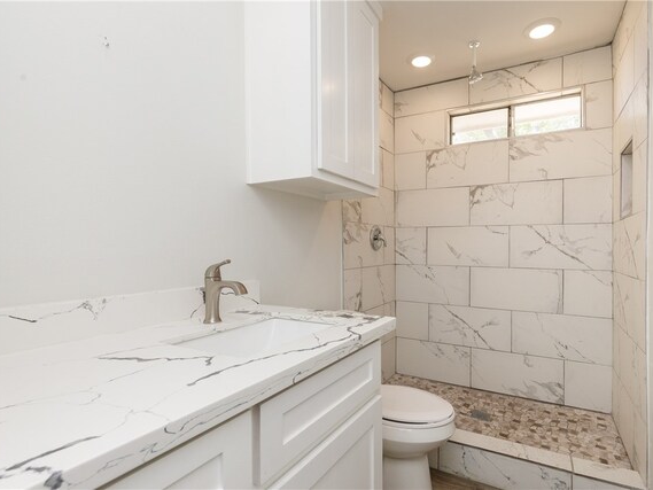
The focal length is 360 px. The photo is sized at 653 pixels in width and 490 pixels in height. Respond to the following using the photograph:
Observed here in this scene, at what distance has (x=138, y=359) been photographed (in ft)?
2.63

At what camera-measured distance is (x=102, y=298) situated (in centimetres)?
103

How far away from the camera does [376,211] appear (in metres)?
2.68

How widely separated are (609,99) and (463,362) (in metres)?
1.97

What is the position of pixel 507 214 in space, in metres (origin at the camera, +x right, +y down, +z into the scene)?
(1.26, -0.22, 2.50)

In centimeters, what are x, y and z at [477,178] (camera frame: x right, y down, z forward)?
(109, -48, 260)

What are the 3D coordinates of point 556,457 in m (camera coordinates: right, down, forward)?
(1.12, 1.03, 1.74)

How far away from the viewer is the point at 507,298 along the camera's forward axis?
251cm

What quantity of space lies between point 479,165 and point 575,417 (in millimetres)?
1723

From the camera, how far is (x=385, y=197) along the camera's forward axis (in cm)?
280

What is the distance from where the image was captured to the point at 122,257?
3.58 feet

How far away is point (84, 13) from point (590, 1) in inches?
90.1

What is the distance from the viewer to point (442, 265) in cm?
274

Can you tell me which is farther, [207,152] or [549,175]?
[549,175]

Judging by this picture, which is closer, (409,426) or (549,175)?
(409,426)

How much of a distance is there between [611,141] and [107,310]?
2770 millimetres

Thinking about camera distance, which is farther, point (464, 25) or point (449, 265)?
point (449, 265)

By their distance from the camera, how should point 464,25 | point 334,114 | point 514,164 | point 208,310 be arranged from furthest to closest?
1. point 514,164
2. point 464,25
3. point 334,114
4. point 208,310

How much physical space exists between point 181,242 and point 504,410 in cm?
219

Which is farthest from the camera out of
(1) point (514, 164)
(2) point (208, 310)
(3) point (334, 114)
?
(1) point (514, 164)

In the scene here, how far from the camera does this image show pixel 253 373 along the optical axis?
0.71m

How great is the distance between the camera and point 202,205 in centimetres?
134

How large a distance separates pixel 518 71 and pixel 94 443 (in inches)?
118
